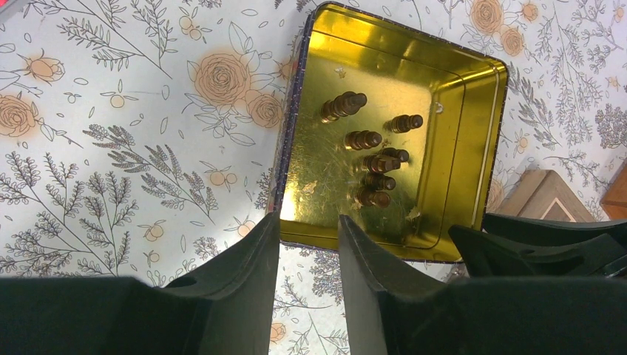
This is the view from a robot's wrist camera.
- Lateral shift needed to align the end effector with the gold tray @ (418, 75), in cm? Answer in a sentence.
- The left-right offset of the gold tray @ (418, 75) with respect to the end effector is 9 centimeters right.
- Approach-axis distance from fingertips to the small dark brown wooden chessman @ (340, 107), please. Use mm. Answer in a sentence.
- The gripper's remaining advance to be level with the small dark brown wooden chessman @ (340, 107) is 118 millimeters.
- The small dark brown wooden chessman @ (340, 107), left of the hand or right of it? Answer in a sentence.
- Compared with the jaws, the small dark brown wooden chessman @ (340, 107) is off to the right.
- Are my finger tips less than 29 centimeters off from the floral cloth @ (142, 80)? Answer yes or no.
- yes
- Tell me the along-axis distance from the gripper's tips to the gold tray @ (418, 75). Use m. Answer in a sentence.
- Along the tool axis, the gold tray @ (418, 75) sits beyond the tool tip by 0.17 meters.
